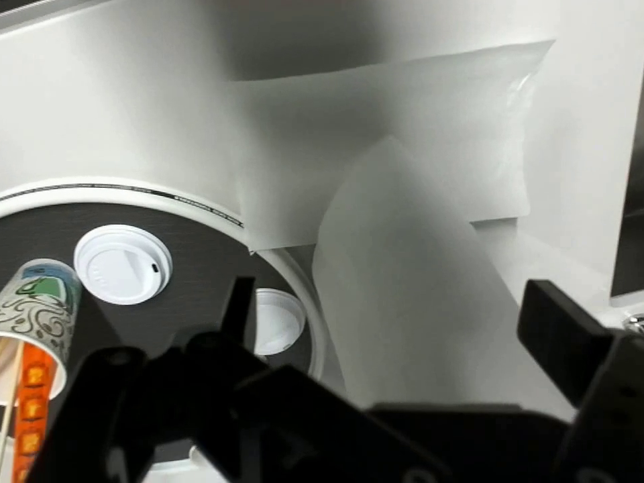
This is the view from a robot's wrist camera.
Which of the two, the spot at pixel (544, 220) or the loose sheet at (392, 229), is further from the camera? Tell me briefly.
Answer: The spot at pixel (544, 220) lies farther out.
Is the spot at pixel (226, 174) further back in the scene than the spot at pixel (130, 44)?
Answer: Yes
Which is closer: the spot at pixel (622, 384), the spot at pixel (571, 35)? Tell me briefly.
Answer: The spot at pixel (622, 384), by the look of it.
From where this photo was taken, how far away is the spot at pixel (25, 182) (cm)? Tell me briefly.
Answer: 43.3 centimetres.
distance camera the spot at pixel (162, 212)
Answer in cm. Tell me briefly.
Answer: 45.2 centimetres.
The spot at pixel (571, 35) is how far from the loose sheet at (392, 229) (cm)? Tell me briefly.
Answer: About 22.2 centimetres.
